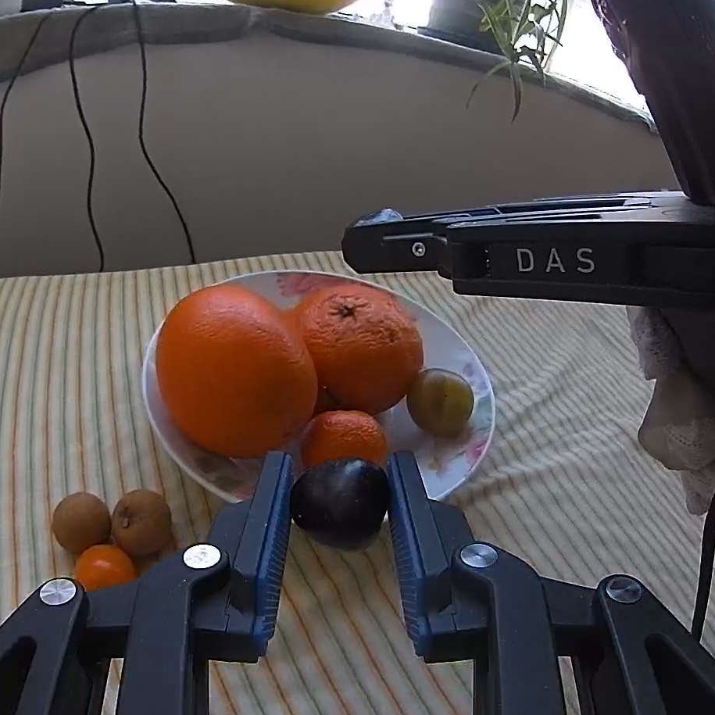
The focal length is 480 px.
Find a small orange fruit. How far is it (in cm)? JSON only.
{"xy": [105, 565], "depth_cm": 14.8}
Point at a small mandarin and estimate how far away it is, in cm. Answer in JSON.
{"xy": [344, 436], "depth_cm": 20.0}
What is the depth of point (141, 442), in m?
0.220
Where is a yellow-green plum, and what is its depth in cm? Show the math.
Pixel: (440, 400)
Edges: (410, 387), (470, 417)
Size in the image = √((470 − 410)² + (417 − 387)²) = 67 px
Physical size ≈ 3.2 cm
Distance from the camera = focal length × physical size ÷ size in the image = 480 × 3.2 ÷ 67 = 22.9 cm
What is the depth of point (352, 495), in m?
0.104
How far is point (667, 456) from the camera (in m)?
0.128
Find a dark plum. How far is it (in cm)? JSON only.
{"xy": [338, 502], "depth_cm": 10.3}
